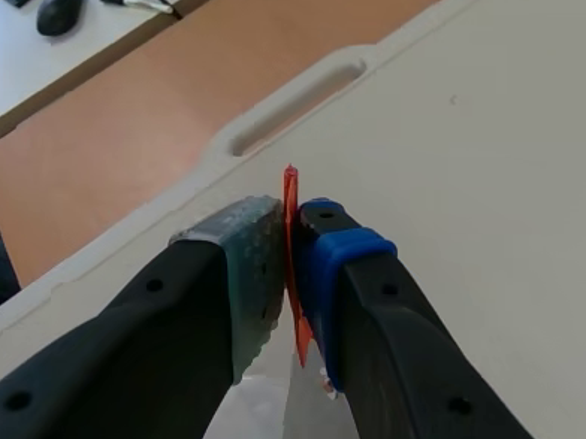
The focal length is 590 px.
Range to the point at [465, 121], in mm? Roughly 321 mm
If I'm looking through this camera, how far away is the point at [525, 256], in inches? Roughly 10.7 in
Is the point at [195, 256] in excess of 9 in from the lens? No
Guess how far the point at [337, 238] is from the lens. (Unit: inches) Roughly 4.2 in
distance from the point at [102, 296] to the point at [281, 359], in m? Roughly 0.114 m
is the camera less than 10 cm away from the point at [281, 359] No
